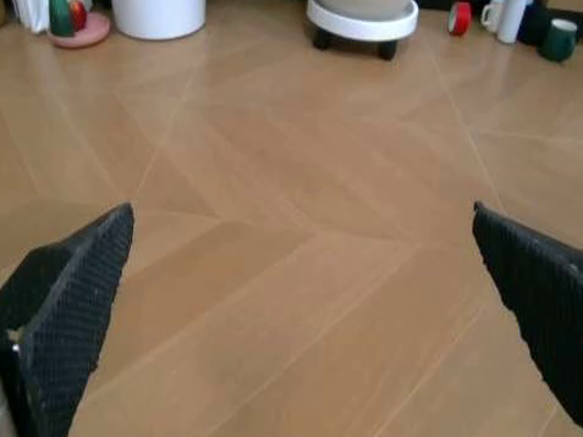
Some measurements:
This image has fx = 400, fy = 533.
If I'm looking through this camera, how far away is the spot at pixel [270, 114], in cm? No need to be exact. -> It's 110 centimetres away.
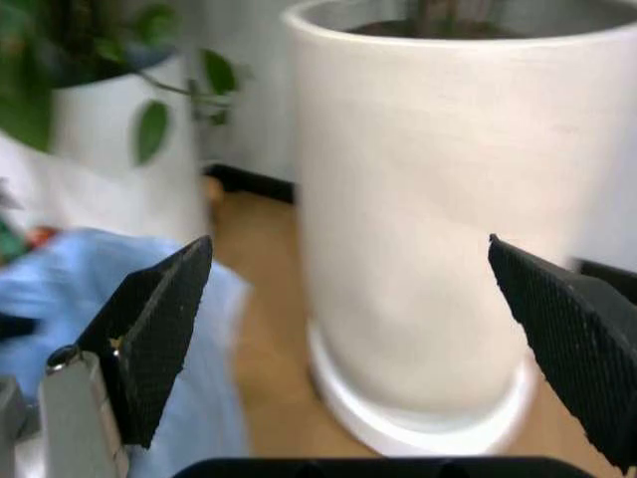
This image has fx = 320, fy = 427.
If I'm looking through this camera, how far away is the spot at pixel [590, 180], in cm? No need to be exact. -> It's 29 centimetres away.
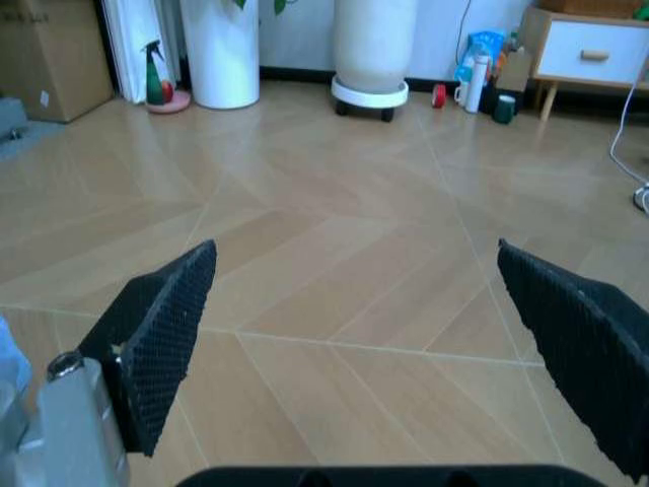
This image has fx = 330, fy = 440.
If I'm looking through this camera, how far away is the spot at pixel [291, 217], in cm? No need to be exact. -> It's 101 centimetres away.
